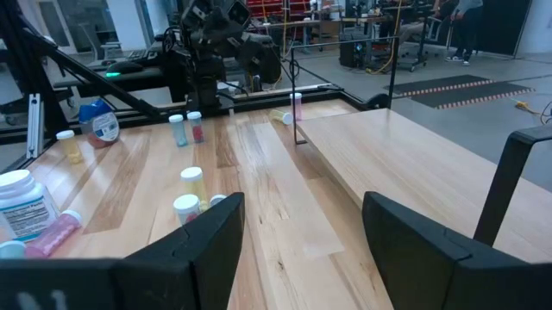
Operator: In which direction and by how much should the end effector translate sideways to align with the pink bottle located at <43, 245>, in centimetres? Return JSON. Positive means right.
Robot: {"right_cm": -29.2}
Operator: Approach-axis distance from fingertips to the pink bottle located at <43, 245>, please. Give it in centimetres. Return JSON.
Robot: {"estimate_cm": 17.2}
